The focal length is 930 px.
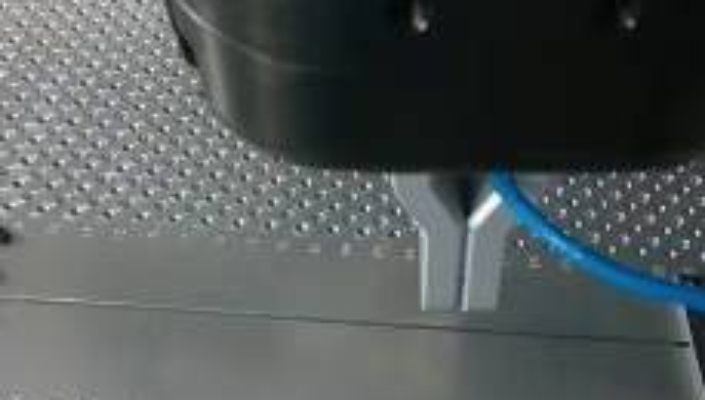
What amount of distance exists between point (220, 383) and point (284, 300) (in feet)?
0.221

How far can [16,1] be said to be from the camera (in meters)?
0.732

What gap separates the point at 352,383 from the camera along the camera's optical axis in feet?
1.697

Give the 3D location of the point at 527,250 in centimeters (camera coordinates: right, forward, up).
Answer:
(11.2, 59.4, -3.3)

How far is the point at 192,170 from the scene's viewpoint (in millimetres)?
622

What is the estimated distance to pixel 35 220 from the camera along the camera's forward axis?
585 mm

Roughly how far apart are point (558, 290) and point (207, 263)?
0.216 metres

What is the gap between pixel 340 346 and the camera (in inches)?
21.02

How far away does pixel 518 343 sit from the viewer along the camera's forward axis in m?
0.542

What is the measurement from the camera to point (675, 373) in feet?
1.752

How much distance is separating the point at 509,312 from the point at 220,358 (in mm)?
173

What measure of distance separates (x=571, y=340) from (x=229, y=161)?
0.252 meters

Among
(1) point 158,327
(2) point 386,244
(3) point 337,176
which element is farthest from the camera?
(3) point 337,176

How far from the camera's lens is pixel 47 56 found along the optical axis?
2.264ft

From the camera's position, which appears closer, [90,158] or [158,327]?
[158,327]

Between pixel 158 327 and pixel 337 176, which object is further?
pixel 337 176

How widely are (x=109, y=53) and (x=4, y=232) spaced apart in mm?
180

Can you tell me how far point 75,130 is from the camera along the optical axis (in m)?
0.640

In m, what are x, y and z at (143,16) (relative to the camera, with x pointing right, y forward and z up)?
(-0.159, 0.729, 0.139)

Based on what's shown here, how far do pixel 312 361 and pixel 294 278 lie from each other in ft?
0.201

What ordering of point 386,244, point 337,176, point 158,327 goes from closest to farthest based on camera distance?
1. point 158,327
2. point 386,244
3. point 337,176

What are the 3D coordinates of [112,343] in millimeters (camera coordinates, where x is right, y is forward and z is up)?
(-134, 526, -80)

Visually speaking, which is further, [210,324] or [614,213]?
[614,213]
